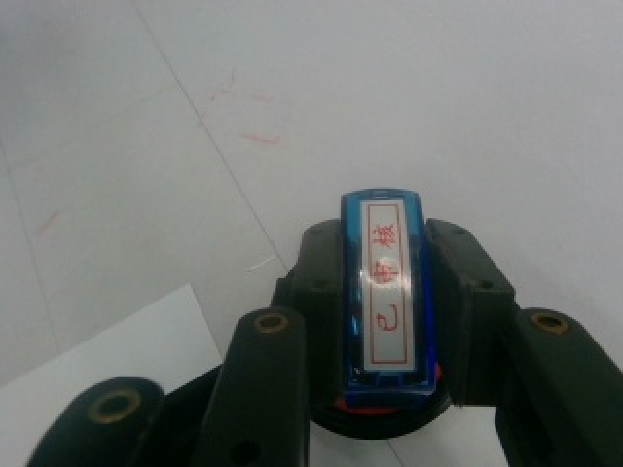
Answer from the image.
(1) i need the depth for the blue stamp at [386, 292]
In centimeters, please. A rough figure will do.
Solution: 9 centimeters
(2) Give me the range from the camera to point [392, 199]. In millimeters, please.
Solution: 95 millimeters
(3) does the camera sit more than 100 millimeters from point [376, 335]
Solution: No
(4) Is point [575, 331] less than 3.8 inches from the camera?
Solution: Yes
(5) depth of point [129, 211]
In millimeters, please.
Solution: 193 millimeters
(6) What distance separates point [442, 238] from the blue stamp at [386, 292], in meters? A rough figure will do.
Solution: 0.02 meters
